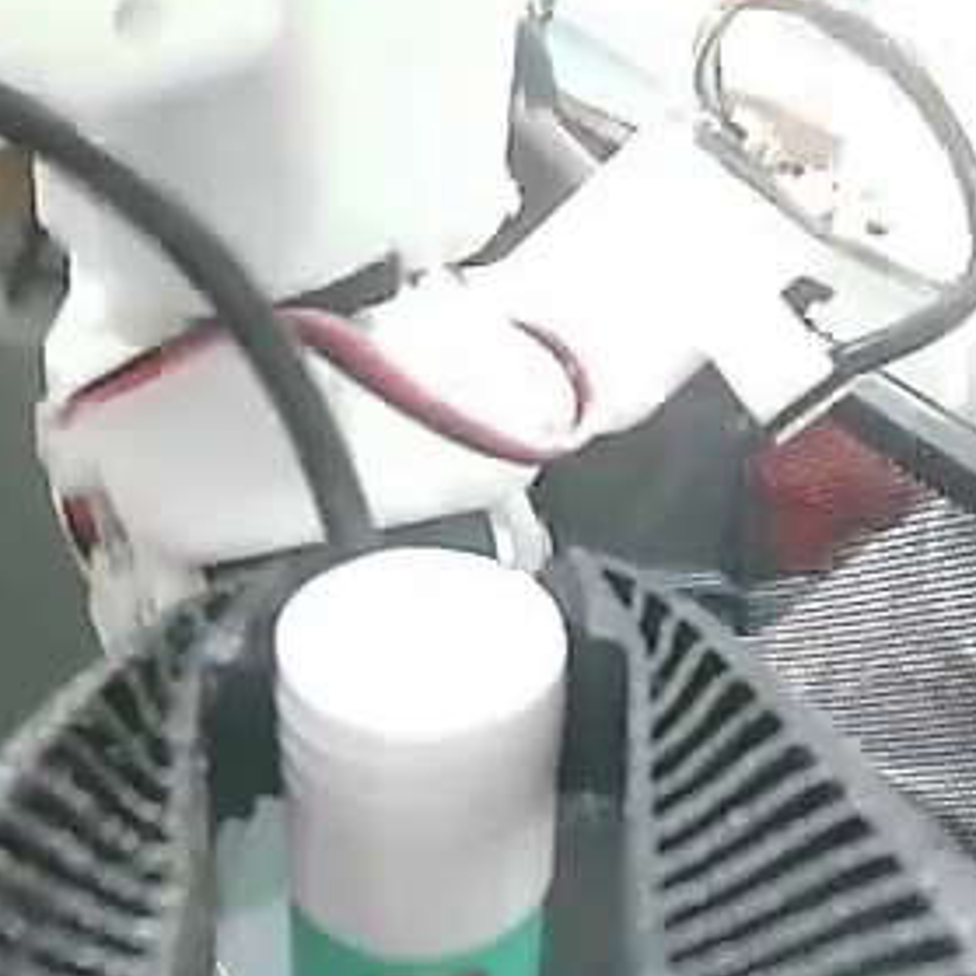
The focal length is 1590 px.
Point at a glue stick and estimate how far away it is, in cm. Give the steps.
Location: (425, 655)
Edges: (292, 895), (543, 895)
Span in the image = 543 - 292 = 251 px
Real span ~ 2.1 cm
Depth = focal length * real span / span in the image = 1590 * 2.1 / 251 = 13.3 cm
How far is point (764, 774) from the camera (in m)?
0.104
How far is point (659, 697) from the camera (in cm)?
11.6
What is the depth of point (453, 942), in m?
0.129
